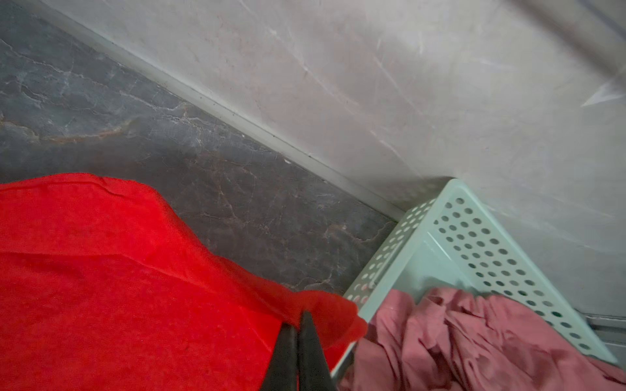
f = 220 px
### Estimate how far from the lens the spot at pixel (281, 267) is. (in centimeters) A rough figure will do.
24 centimeters.

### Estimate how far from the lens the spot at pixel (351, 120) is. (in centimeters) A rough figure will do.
23 centimeters.

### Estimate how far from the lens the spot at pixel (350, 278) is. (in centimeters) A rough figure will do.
26 centimeters.

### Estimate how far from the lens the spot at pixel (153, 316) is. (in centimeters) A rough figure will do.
19 centimeters.

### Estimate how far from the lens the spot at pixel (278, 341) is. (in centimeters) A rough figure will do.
7 centimeters.

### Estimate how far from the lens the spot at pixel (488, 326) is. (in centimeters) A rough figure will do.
28 centimeters.

